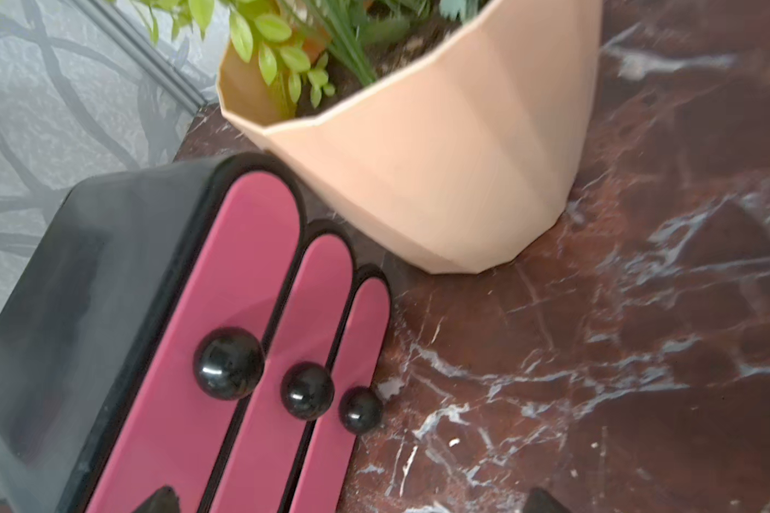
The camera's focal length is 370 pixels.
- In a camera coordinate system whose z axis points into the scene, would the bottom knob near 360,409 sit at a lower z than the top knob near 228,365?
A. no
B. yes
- A
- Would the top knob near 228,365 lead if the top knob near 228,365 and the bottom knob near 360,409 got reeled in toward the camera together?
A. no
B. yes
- B
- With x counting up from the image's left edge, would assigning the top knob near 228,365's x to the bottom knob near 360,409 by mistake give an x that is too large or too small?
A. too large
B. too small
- B
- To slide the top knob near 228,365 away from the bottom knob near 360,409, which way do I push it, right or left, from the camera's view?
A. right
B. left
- B
